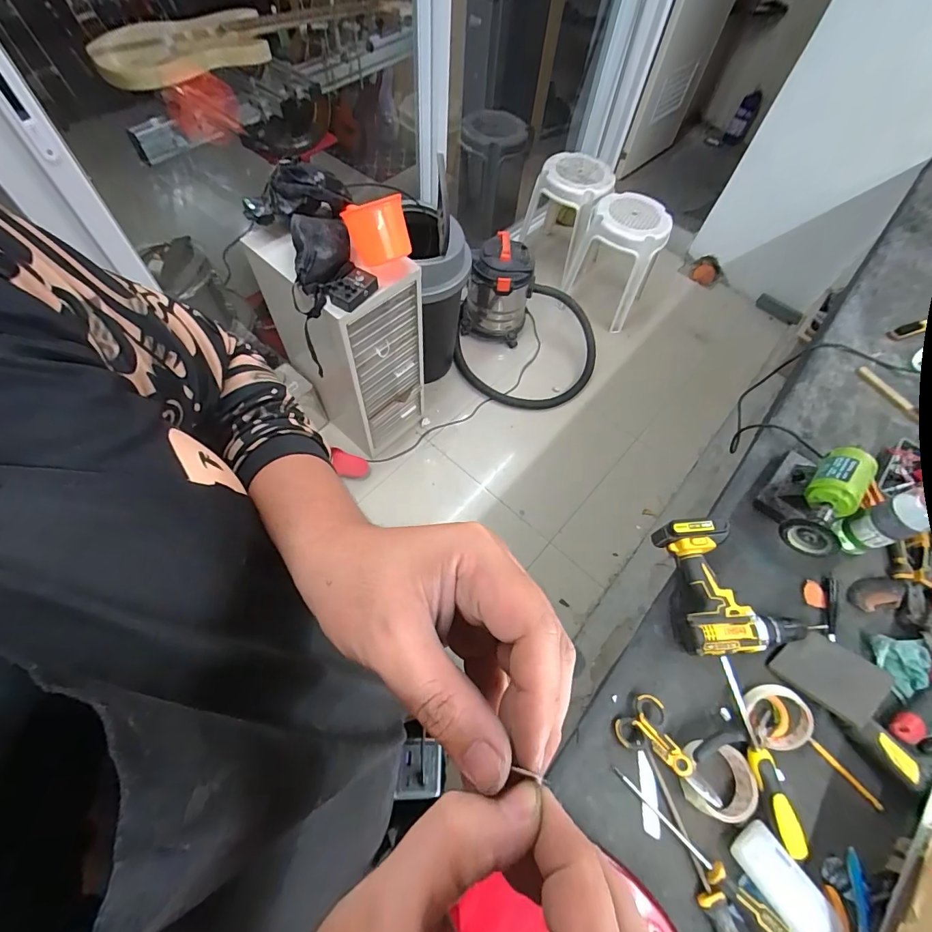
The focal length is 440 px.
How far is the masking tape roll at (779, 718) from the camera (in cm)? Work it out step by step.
Edge pixels: (747, 716), (813, 716)
True size parallel to the image plane ≈ 9.4 cm
Apparent size = 813 − 747 = 66 px
Depth = focal length × true size ÷ apparent size = 440 × 9.4 ÷ 66 = 62.7 cm
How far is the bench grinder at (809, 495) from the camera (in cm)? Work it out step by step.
Edge pixels: (848, 446), (795, 552)
True size parallel to the image plane ≈ 21.1 cm
Apparent size = √((848 − 795)² + (552 − 446)²) = 119 px
Depth = focal length × true size ÷ apparent size = 440 × 21.1 ÷ 119 = 78.0 cm
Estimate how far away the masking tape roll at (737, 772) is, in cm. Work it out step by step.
Edge pixels: (725, 744), (726, 824)
True size parallel to the image plane ≈ 10.8 cm
Apparent size = √((726 − 725)² + (824 − 744)²) = 80 px
Depth = focal length × true size ÷ apparent size = 440 × 10.8 ÷ 80 = 59.4 cm
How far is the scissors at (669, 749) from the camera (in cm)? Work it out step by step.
Edge pixels: (644, 694), (716, 809)
True size parallel to the image plane ≈ 18.7 cm
Apparent size = √((716 − 644)² + (809 − 694)²) = 136 px
Depth = focal length × true size ÷ apparent size = 440 × 18.7 ÷ 136 = 60.5 cm
